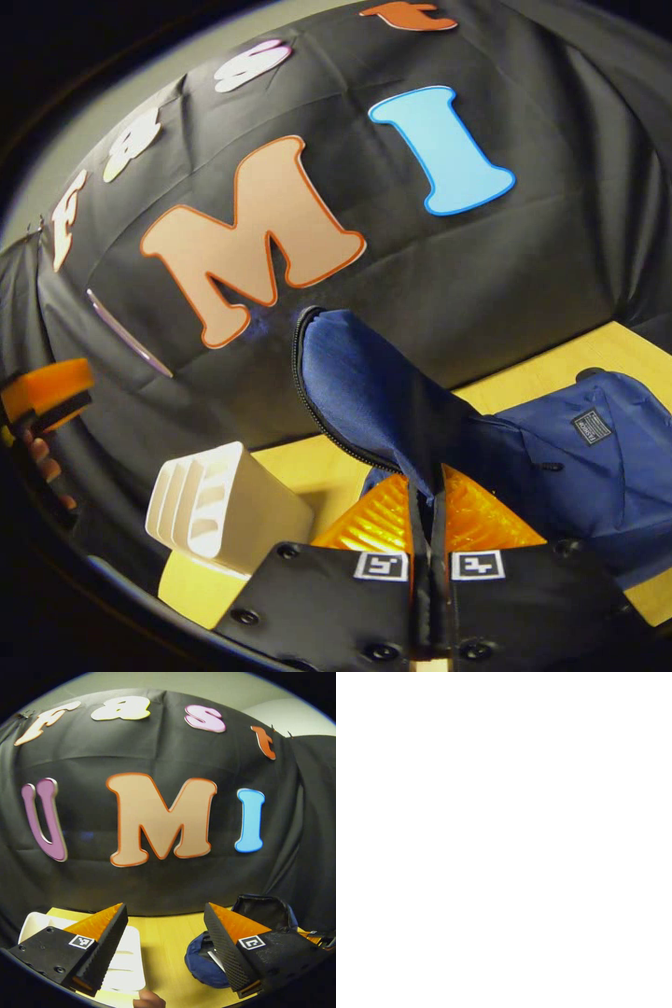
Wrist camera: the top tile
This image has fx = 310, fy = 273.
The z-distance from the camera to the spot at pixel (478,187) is 15 in.
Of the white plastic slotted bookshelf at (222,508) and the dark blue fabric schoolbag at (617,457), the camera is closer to the dark blue fabric schoolbag.
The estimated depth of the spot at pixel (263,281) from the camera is 20 in.
